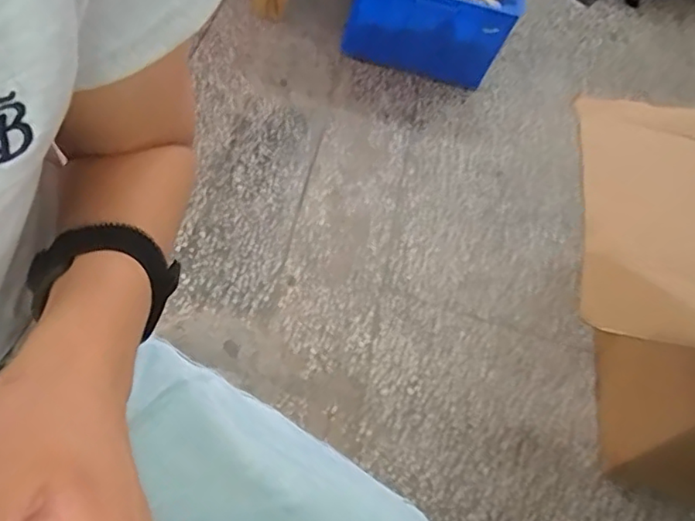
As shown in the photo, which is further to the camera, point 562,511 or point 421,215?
point 421,215

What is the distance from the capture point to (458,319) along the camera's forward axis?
1212mm

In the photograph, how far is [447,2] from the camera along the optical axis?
59.61 inches

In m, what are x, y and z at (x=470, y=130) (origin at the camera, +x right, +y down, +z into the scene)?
(0.290, -0.315, 1.533)

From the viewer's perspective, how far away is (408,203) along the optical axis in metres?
1.38

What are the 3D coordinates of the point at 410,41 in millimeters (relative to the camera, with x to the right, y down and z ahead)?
(153, -564, 1608)

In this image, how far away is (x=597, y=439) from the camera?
109.2 centimetres

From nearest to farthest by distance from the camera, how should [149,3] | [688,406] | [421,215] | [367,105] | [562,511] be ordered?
1. [149,3]
2. [688,406]
3. [562,511]
4. [421,215]
5. [367,105]

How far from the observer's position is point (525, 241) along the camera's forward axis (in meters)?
1.35

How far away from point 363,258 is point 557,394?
0.44 meters

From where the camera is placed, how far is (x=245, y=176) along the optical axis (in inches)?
51.72

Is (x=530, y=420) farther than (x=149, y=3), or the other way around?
(x=530, y=420)

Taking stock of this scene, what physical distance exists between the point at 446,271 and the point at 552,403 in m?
0.32

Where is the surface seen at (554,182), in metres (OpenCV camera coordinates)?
(0.498, -0.188, 1.582)

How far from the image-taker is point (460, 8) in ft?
5.09

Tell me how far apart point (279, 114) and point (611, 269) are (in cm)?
85.0

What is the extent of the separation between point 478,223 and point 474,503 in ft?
2.02

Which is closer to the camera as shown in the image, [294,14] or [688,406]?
[688,406]

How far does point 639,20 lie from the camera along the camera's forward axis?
6.778 ft

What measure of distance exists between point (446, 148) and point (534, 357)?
1.875 ft

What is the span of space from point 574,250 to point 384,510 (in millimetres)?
1024

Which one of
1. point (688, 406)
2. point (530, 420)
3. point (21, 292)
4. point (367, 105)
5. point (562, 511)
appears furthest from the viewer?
point (367, 105)

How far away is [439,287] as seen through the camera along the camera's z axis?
1242 millimetres
